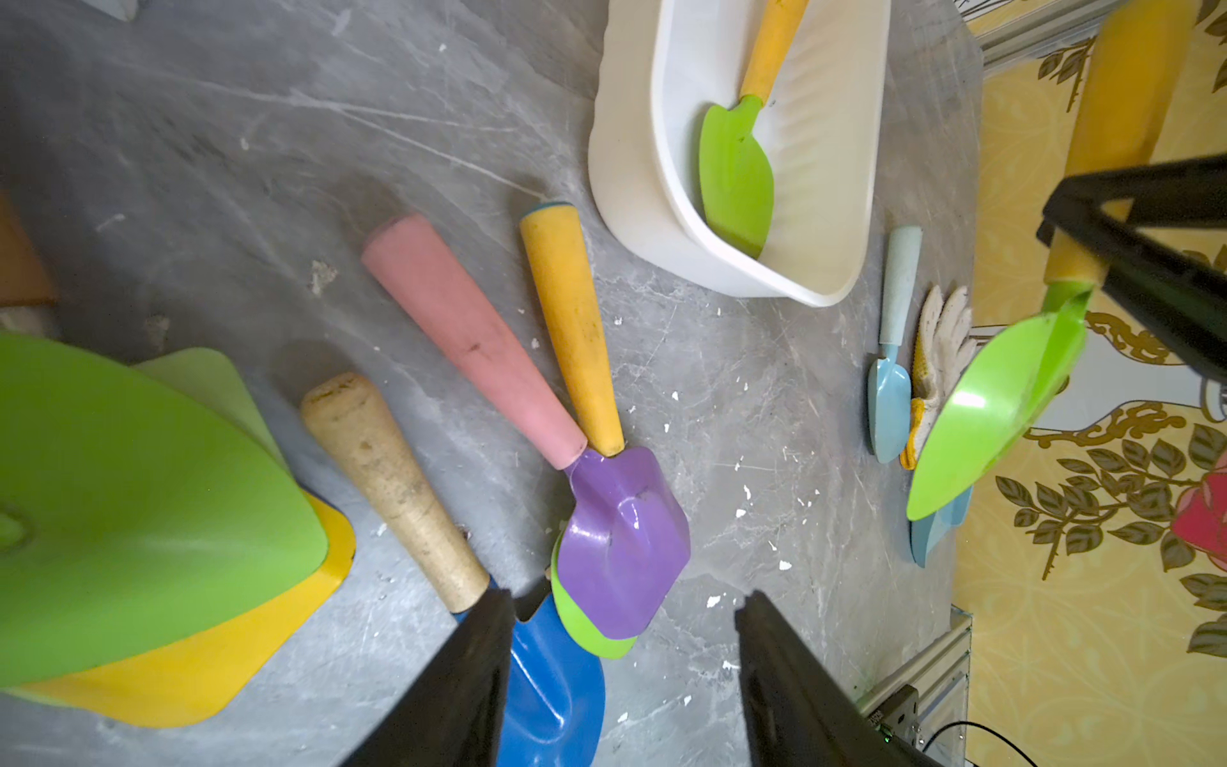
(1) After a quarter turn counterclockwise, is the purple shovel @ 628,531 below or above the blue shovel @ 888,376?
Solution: below
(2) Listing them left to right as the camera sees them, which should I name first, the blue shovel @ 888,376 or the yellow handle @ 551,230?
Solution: the yellow handle
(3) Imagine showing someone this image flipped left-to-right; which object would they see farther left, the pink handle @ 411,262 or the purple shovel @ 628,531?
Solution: the purple shovel
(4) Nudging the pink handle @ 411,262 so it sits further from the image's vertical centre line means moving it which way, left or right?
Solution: left
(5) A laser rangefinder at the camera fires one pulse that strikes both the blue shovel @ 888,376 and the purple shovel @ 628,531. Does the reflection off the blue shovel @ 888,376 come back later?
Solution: yes
